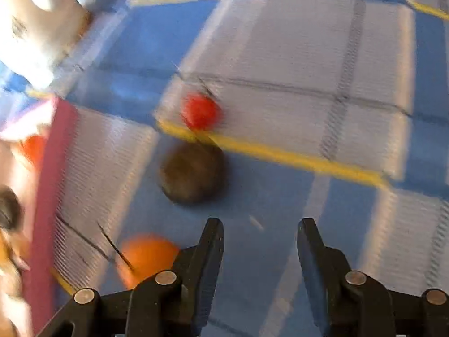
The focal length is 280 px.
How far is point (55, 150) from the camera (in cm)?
20.8
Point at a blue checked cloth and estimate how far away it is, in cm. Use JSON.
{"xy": [446, 129], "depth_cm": 14.5}
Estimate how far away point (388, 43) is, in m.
0.179
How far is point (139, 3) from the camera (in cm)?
30.4
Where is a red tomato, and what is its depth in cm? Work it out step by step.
Location: (199, 111)
Edges: (181, 111), (221, 111)
Apparent size = 221 − 181 = 40 px
Real size ≈ 2.7 cm
Depth = focal length × real size / apparent size = 280 × 2.7 / 40 = 18.9 cm
